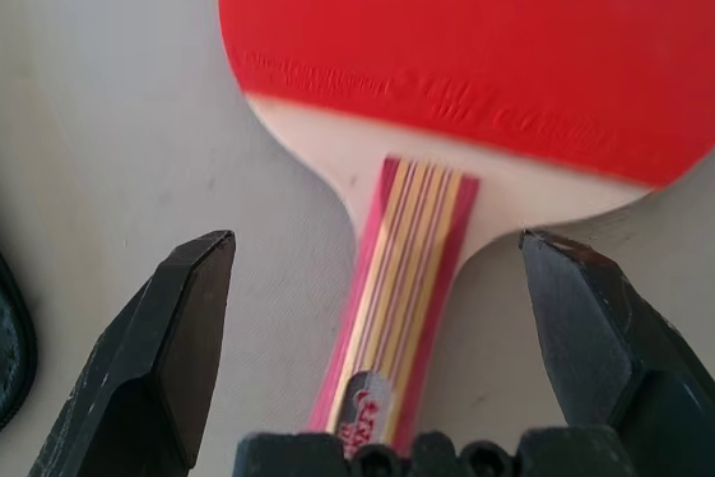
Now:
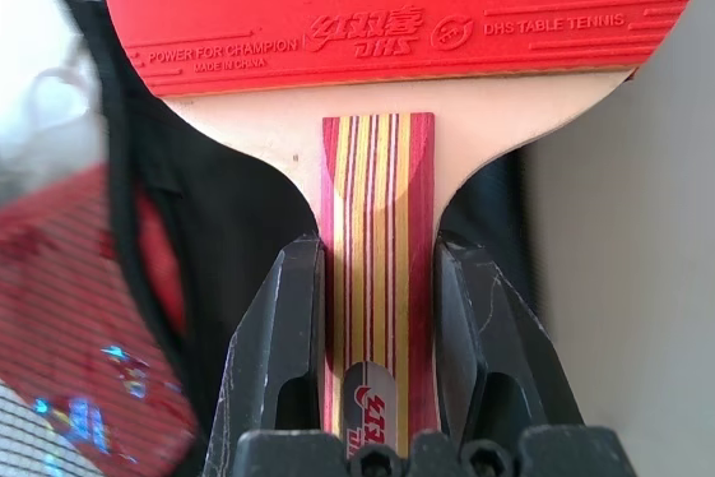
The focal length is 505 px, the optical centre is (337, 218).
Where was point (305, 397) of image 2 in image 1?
on the gripper
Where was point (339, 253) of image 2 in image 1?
moved
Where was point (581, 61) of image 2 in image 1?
moved
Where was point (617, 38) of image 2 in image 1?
moved
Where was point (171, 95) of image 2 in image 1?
moved
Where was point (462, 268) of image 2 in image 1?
on the gripper
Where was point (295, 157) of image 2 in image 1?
moved
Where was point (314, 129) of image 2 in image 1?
moved
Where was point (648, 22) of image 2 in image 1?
moved
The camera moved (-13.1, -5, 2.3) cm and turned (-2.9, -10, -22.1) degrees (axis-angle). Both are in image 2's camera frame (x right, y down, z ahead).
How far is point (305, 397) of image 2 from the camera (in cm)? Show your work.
Match in image 1: it moves with the camera, so can't triangulate
Estimated depth ≈ 8.2 cm
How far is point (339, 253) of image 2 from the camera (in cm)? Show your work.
Match in image 1: it moved, so can't triangulate
Estimated depth ≈ 11.5 cm
